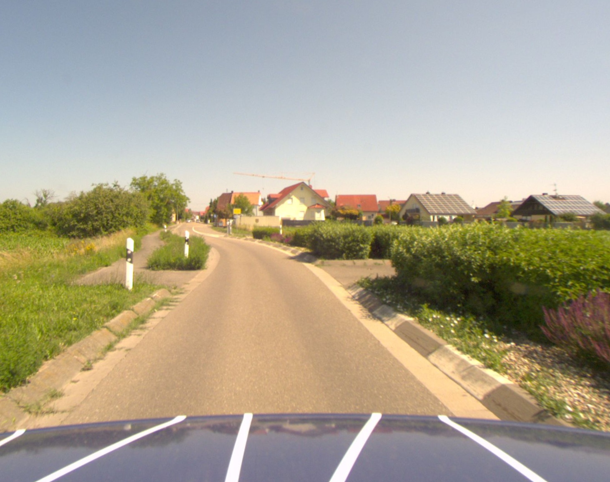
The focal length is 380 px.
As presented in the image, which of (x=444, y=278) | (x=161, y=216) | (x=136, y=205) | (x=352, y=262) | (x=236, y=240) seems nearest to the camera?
(x=444, y=278)

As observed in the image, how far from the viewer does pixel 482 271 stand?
18.9 ft

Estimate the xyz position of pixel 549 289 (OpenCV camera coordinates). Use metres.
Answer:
(2.65, 0.52, 4.72)

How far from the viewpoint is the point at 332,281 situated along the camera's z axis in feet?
34.4

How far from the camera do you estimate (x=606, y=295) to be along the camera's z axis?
15.5 ft

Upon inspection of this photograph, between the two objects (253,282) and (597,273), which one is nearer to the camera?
(597,273)

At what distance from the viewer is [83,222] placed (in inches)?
1622

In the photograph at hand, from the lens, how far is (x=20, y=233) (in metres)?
41.3

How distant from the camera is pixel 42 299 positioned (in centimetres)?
674

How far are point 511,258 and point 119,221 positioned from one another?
43.3 metres

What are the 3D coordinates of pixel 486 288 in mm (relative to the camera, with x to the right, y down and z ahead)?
(2466, 646, 5800)

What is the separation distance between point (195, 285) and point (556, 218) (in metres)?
96.4

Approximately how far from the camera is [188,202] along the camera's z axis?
66.3 meters

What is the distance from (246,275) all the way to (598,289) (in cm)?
847

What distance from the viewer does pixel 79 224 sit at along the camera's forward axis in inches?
1601

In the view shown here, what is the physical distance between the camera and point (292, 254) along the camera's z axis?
17841 millimetres

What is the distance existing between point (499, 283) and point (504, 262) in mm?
329

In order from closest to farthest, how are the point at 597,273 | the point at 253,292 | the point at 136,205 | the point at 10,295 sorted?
the point at 597,273 → the point at 10,295 → the point at 253,292 → the point at 136,205

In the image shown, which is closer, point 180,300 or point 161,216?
point 180,300

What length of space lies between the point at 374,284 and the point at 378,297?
4.41 feet

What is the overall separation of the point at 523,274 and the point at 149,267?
1057cm

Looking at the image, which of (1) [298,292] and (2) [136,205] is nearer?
(1) [298,292]

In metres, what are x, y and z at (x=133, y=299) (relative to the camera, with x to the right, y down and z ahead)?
(-3.31, 1.11, 6.90)
